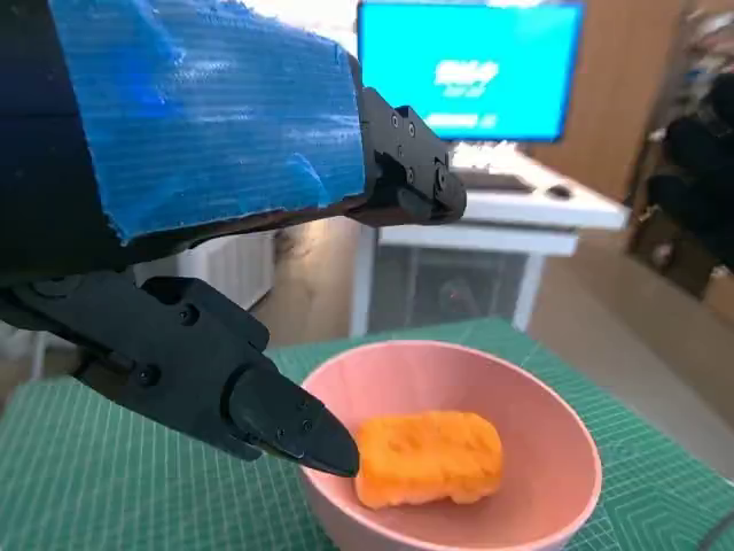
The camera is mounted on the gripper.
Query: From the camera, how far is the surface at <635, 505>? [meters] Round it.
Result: About 0.36 meters.
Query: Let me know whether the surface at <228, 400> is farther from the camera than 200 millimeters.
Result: No
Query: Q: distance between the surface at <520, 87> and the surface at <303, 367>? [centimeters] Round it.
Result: Approximately 108 centimeters.
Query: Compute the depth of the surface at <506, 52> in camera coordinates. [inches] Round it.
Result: Close to 47 inches.
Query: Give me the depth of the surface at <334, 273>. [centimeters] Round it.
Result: Roughly 239 centimeters.
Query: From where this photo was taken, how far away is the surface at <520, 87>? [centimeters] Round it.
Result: The surface at <520, 87> sits about 123 centimeters away.
